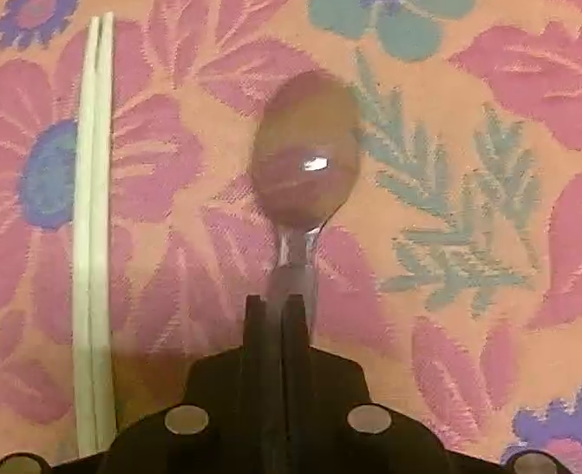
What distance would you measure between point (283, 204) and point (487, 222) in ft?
0.199

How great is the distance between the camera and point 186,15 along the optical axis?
0.581ft

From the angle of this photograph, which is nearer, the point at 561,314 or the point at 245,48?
the point at 561,314

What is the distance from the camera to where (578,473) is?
0.129 m

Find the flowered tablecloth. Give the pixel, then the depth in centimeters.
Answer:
[581,75], 15.5 centimeters

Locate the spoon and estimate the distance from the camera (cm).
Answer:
(308, 156), 16.0 cm

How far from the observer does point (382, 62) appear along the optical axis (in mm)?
164

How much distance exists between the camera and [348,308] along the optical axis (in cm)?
14.9

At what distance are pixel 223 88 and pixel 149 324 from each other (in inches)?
3.09

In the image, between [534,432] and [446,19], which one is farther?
[446,19]

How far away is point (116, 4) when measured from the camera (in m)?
0.182

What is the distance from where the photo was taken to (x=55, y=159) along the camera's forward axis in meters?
0.170

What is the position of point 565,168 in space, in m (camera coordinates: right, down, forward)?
(0.086, -0.020, 0.150)

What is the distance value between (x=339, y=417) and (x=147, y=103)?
0.126m

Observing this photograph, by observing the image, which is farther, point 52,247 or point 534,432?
point 52,247

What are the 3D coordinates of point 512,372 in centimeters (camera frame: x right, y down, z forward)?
(6.3, 3.9, 13.9)

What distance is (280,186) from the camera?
0.159m

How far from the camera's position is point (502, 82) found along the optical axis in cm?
15.8
